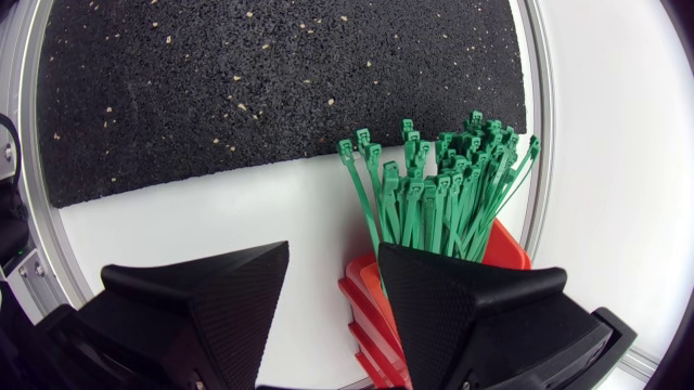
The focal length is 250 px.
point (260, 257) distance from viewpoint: 8.4 centimetres
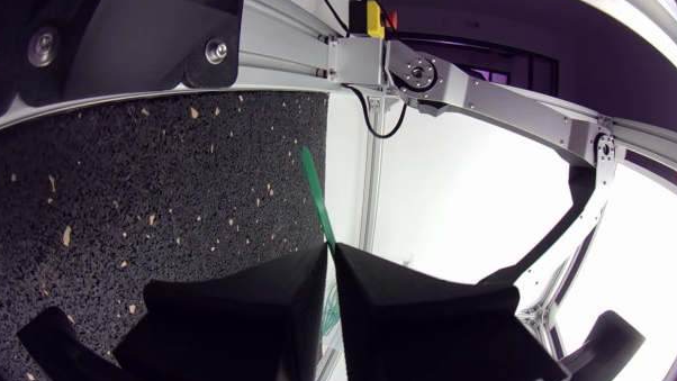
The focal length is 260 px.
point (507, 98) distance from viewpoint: 23.0 centimetres
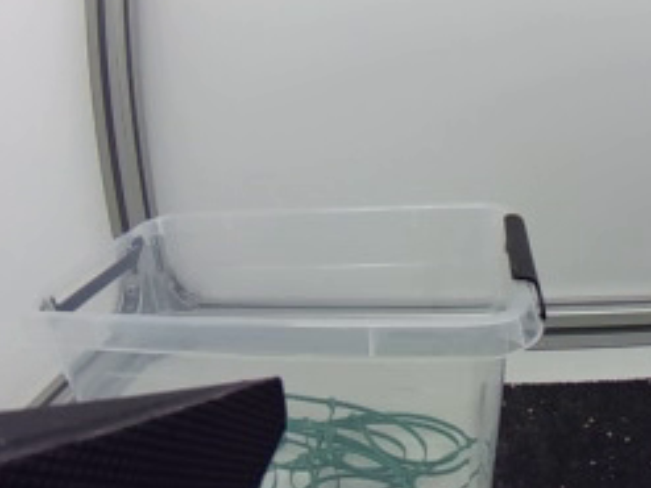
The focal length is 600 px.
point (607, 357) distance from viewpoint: 50.5 centimetres
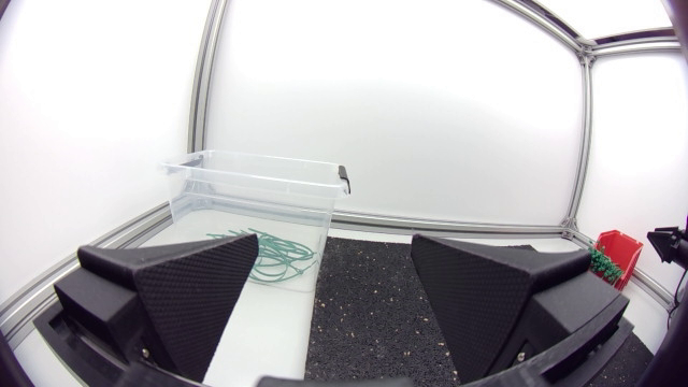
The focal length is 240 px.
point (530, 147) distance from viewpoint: 59.7 centimetres
